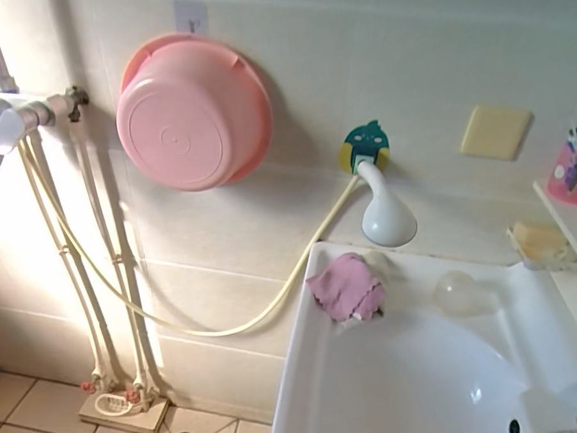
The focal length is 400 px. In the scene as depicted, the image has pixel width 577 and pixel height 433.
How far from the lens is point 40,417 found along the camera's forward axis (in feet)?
4.782

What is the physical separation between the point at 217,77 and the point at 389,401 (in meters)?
0.655

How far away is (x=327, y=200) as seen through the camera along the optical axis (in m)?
0.886

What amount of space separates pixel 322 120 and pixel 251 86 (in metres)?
0.155

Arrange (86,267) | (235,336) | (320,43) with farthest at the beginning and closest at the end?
(235,336)
(86,267)
(320,43)

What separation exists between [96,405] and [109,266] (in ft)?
2.371

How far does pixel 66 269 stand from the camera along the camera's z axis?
1126 mm

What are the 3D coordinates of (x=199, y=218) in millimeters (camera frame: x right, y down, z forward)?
(-218, 4, 967)

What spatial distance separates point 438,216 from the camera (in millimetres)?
833

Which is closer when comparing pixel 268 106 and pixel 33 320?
pixel 268 106

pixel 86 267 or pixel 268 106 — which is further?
pixel 86 267

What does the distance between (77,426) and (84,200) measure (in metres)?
0.983

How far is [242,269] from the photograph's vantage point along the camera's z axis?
1.019 m

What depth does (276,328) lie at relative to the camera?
3.767 ft

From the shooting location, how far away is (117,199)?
949 millimetres

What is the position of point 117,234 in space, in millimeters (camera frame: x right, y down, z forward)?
(-439, 45, 1014)

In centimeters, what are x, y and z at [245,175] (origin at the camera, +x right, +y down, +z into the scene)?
(-9.5, -9.0, 86.6)

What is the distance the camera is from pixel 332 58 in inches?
35.70

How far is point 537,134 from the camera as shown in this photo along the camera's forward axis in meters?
0.690

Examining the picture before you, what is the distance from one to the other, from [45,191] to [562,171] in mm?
1027

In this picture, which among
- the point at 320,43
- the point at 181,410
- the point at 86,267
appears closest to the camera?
the point at 320,43

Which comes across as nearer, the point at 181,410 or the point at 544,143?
the point at 544,143

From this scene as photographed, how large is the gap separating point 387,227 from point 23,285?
117.3cm
